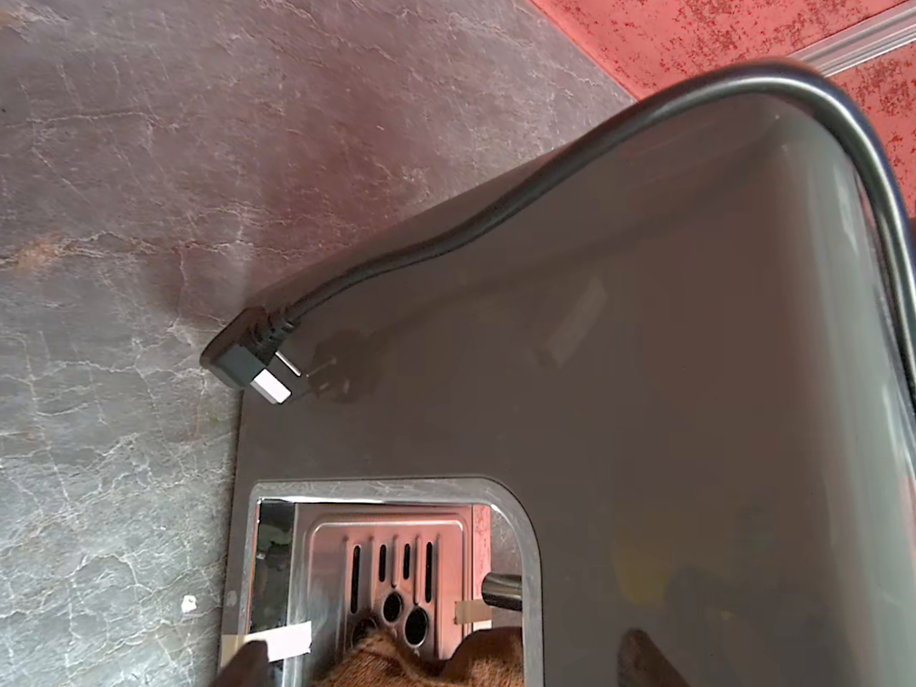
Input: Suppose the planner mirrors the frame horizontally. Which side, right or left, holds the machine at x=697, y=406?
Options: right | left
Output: left
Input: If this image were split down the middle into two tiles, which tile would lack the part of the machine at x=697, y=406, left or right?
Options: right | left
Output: left
